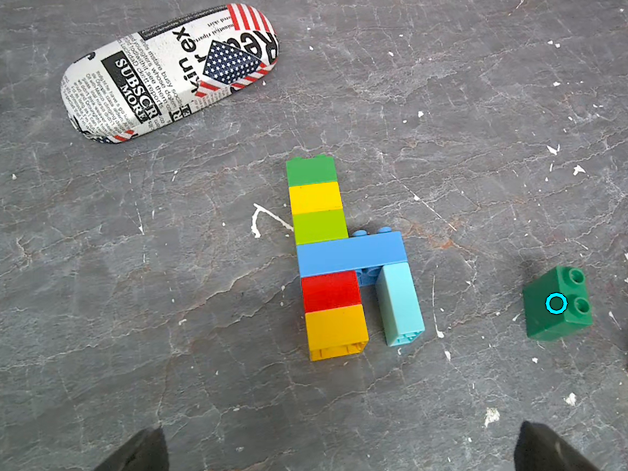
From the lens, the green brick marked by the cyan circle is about 0.207 m away.
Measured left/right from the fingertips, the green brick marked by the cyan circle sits 0.122 m right.
